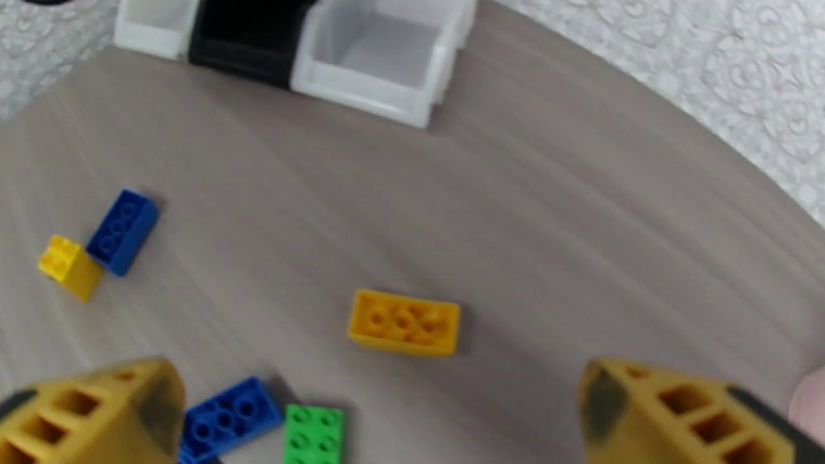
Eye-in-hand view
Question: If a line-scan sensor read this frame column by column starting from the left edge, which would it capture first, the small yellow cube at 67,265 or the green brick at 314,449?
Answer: The small yellow cube

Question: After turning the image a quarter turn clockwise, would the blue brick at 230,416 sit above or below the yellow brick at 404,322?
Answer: Above

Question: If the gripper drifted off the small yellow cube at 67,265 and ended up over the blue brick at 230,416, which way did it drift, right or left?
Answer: Right

